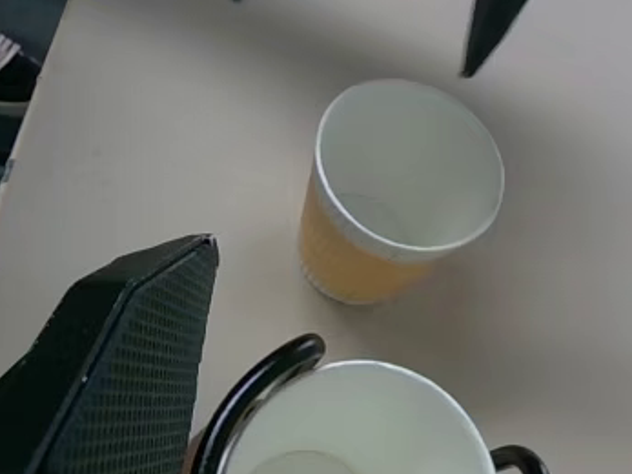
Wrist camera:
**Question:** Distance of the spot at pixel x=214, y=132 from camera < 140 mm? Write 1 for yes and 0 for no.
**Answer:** 0

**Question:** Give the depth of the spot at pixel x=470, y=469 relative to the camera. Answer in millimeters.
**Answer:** 206 mm

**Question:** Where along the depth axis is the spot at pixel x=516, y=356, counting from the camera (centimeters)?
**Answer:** 32.7 cm

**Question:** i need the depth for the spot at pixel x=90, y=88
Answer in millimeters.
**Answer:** 333 mm

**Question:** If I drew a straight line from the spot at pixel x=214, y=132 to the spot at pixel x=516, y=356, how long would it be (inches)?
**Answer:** 6.8 in

